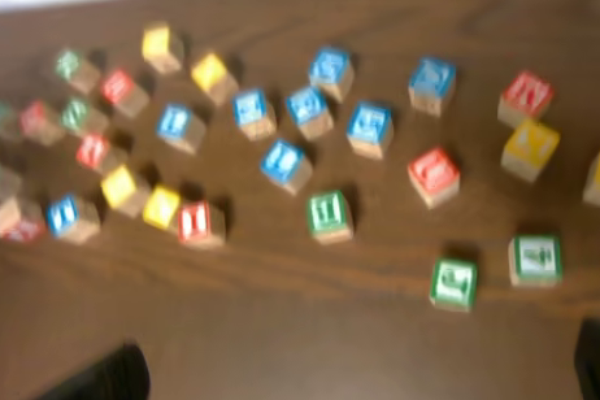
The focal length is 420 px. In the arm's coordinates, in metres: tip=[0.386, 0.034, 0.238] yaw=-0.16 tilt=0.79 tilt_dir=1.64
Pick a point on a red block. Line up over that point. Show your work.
Red block: at (527, 96)
Where the gripper would land: (418, 360)
Error right in the picture ~ 0.097 m
Error up in the picture ~ 0.197 m
Picture right, in the arm's axes = (cos(yaw), sin(yaw)) = (cos(-0.16), sin(-0.16)) = (0.987, -0.159)
Picture up, in the arm's axes = (-sin(yaw), cos(yaw)) = (0.159, 0.987)
Move = error right * picture right + error up * picture up = 0.097 * (0.987, -0.159) + 0.197 * (0.159, 0.987) = (0.127, 0.179) m
Goal = tip + move = (0.386, 0.034) + (0.127, 0.179) = (0.513, 0.213) m
Distance to move = sqrt(0.127**2 + 0.179**2) = 0.219 m
Lined up before the move (within 0.02 m)? 0.219 >= 0.02, so no
